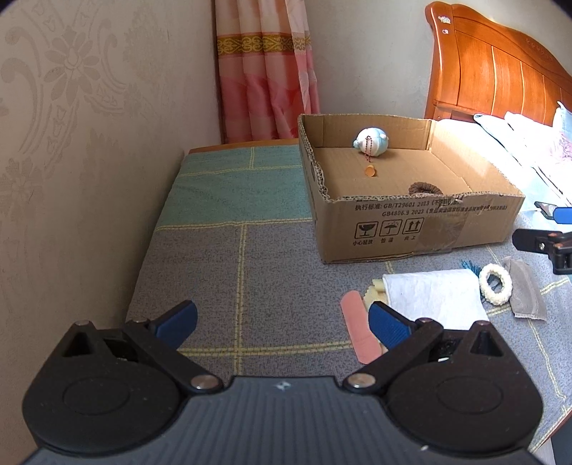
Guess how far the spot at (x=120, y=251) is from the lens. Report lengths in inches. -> 10 inches
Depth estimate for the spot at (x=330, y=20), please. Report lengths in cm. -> 85 centimeters
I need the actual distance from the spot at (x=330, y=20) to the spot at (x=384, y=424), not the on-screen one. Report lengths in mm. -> 1290 millimeters
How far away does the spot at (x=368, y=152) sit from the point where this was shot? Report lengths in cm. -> 38 centimeters
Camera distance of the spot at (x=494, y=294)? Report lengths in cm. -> 20 centimeters
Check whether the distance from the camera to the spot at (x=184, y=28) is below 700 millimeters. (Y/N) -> Y
